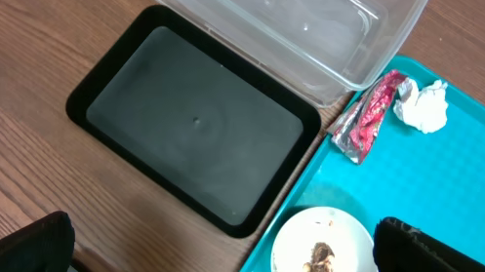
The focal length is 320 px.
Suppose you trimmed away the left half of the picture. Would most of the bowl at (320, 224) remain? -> yes
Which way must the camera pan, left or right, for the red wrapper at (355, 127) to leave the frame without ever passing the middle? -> left
